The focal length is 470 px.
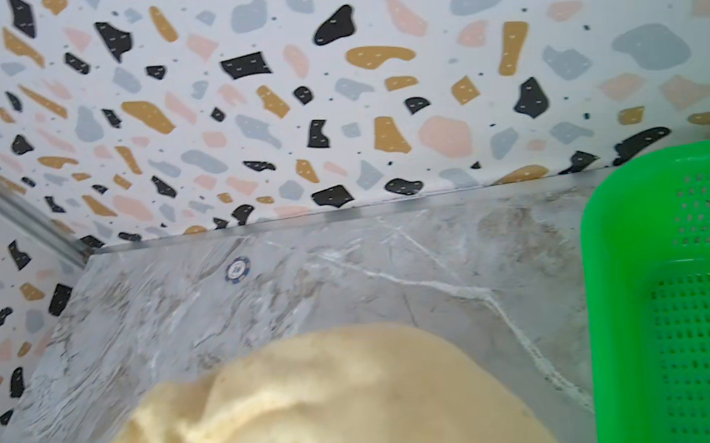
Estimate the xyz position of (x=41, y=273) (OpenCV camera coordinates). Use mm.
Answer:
(-549, 88, 809)

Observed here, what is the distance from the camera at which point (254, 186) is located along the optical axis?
0.653 m

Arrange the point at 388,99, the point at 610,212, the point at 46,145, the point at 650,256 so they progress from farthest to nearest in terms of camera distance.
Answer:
the point at 46,145
the point at 388,99
the point at 650,256
the point at 610,212

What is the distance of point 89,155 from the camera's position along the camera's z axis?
0.666 m

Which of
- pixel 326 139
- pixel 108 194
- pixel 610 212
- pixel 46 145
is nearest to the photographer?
pixel 610 212

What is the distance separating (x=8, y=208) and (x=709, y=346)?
3.078ft

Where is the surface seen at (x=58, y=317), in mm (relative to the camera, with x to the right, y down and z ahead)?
(-533, 164, 820)

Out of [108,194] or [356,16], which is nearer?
[356,16]

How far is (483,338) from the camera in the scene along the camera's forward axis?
438 millimetres

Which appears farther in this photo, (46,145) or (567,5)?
(46,145)

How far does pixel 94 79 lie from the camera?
561mm

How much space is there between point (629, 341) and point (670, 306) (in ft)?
0.221

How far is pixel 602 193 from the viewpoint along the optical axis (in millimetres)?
367

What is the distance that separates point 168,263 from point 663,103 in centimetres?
64.4

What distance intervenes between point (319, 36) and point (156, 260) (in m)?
0.439

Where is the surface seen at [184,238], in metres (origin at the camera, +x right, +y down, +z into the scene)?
(-0.267, 0.028, 0.736)

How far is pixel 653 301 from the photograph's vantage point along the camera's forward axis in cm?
39.1

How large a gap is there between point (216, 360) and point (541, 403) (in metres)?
0.373

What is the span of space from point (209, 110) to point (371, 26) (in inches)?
8.60

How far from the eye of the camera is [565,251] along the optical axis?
456 mm

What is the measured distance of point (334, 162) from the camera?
0.595 m

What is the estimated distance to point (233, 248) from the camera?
672mm

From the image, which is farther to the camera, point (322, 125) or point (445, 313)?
point (322, 125)
